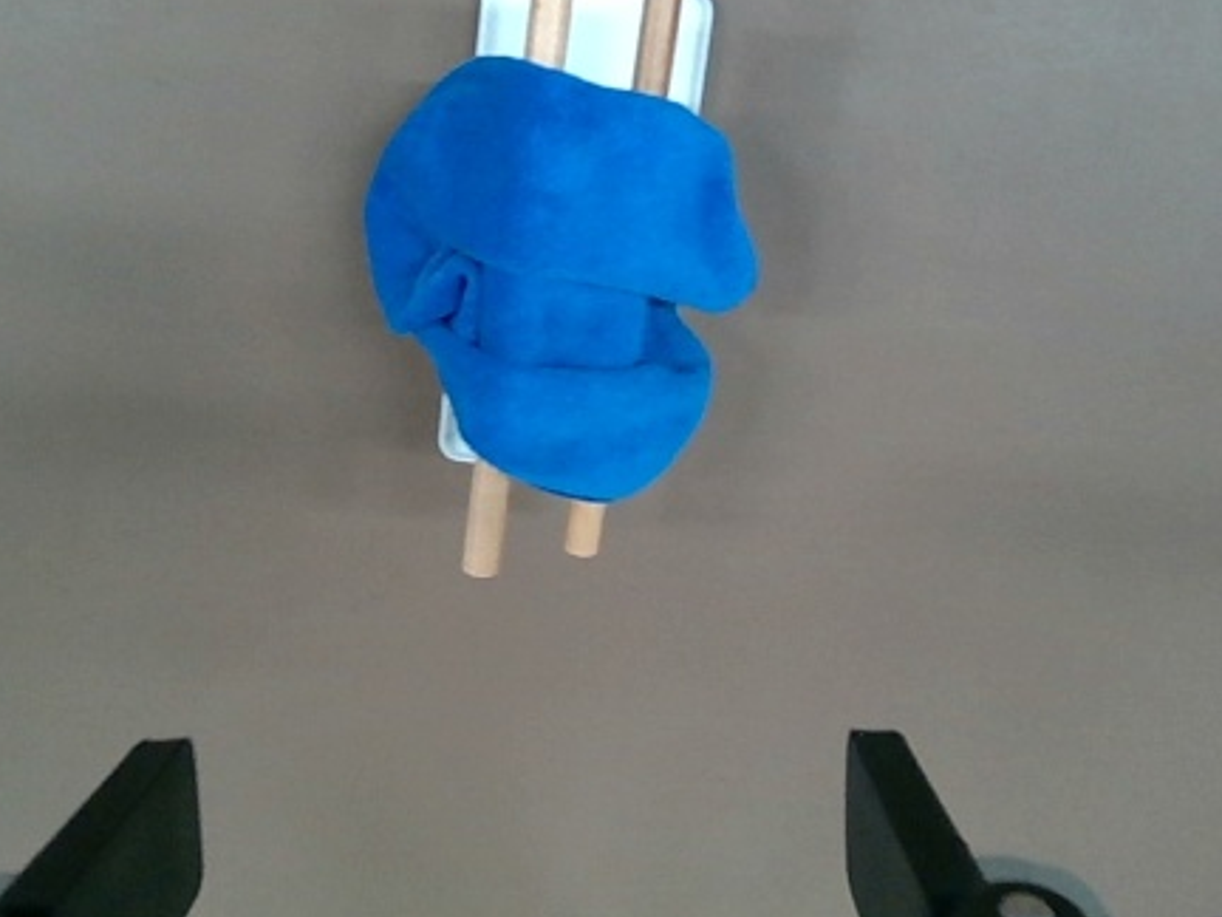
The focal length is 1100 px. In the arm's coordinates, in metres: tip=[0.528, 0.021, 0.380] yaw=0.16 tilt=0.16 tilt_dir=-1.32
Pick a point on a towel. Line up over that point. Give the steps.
Towel: at (547, 213)
Going straight down, the gripper lands at: (559, 338)
Gap right in the image ≈ -0.003 m
Gap up in the image ≈ 0.049 m
Image right, in the arm's axes = (cos(yaw), sin(yaw)) = (cos(0.16), sin(0.16)) = (0.987, 0.159)
Image up, in the arm's axes = (-sin(yaw), cos(yaw)) = (-0.159, 0.987)
Move = gap right × image right + gap up × image up = -0.003 × (0.987, 0.159) + 0.049 × (-0.159, 0.987) = (-0.011, 0.048) m
Goal = tip + move = (0.528, 0.021) + (-0.011, 0.048) = (0.517, 0.069) m
Distance to move = √((-0.011)² + 0.048²) = 0.049 m
Lined up already (within 0.02 m)? 0.049 ≥ 0.02, so no
